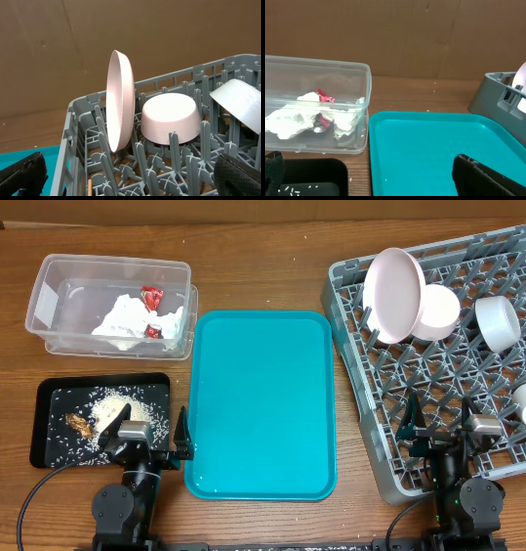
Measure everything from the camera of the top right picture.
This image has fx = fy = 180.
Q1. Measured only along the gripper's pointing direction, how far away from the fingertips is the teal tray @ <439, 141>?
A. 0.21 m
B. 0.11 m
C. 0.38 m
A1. A

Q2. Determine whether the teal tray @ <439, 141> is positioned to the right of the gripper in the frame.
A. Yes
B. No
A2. A

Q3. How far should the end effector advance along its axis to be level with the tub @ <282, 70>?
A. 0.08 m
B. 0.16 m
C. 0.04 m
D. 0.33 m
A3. D

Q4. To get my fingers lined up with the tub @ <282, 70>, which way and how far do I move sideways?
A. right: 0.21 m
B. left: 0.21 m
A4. B

